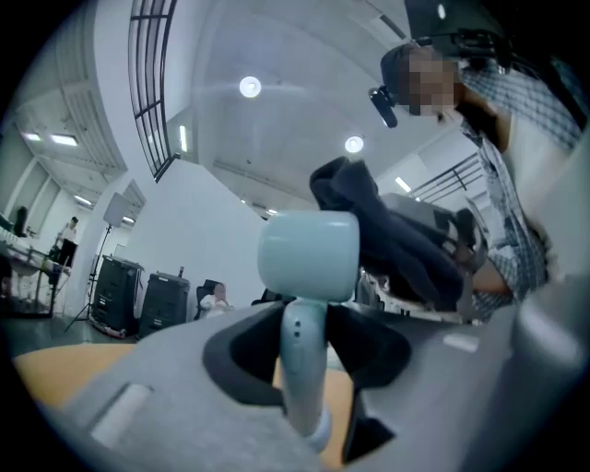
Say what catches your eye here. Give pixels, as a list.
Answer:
- cloth (391, 244)
- small pale blue hand fan (308, 254)

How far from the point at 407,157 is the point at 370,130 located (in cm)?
151.9

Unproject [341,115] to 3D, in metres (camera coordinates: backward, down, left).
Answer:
(-2.998, -3.228, -1.176)

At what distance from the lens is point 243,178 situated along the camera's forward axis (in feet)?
17.643

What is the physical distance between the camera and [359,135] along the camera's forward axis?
11.048ft

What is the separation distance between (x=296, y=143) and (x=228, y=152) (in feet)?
8.366

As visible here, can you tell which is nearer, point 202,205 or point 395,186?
point 202,205

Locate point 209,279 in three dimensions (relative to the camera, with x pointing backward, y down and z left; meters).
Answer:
(-2.022, 0.756, 1.468)

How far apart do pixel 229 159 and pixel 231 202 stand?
3195 millimetres

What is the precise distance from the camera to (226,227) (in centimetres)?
250.2

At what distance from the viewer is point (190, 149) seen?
3.457 metres

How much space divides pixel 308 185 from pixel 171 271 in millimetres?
5235

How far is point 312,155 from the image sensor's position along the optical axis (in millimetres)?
4330

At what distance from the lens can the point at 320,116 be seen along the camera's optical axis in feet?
10.320

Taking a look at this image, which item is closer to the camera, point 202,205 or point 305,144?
point 202,205

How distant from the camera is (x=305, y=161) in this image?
4.576 meters

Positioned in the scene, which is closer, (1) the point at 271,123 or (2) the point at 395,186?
(1) the point at 271,123

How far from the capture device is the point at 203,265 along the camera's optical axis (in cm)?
203.8
